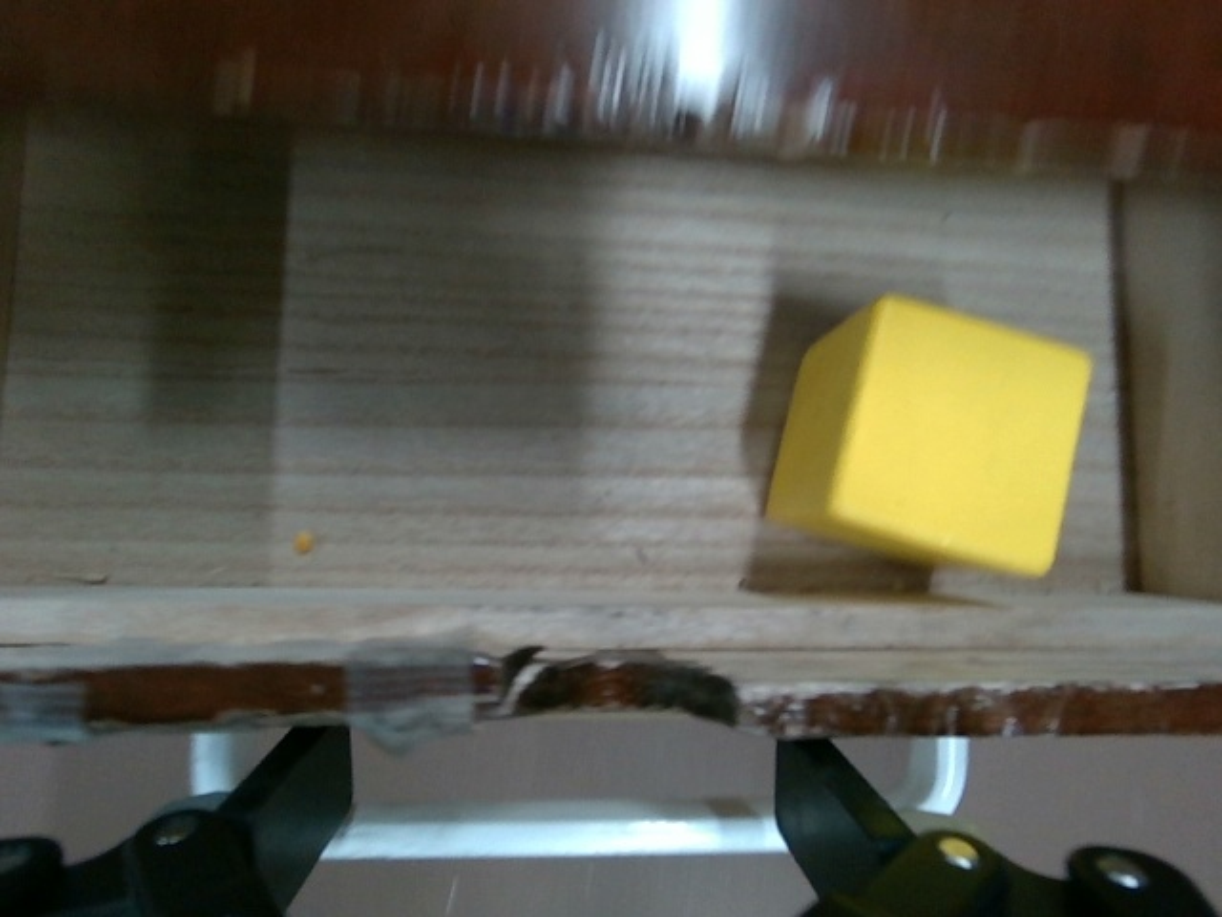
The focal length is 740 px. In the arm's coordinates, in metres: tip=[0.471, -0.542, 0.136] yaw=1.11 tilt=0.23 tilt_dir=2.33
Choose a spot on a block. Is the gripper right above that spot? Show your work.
Block: pixel (936, 421)
Where the gripper would land: (570, 746)
Error right in the image ≈ 0.070 m
Error up in the image ≈ 0.067 m
Image right, in the arm's axes = (cos(yaw), sin(yaw)) = (cos(1.11), sin(1.11)) = (0.445, 0.896)
Image up, in the arm's axes = (-sin(yaw), cos(yaw)) = (-0.896, 0.445)
Move = error right × image right + error up × image up = 0.070 × (0.445, 0.896) + 0.067 × (-0.896, 0.445) = (-0.029, 0.093) m
Goal = tip + move = (0.471, -0.542) + (-0.029, 0.093) = (0.442, -0.449) m
Length of the move = √((-0.029)² + 0.093²) = 0.097 m
Lined up (within 0.02 m)? 0.097 ≥ 0.02, so no
